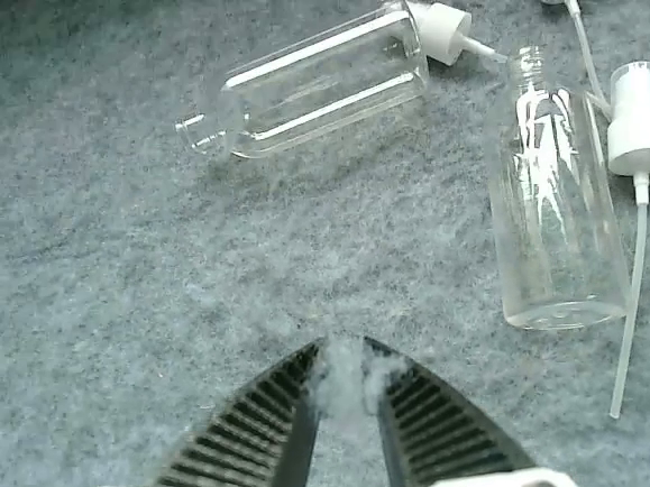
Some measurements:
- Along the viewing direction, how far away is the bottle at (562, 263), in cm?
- 17.1cm.
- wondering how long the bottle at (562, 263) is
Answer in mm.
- 114mm.
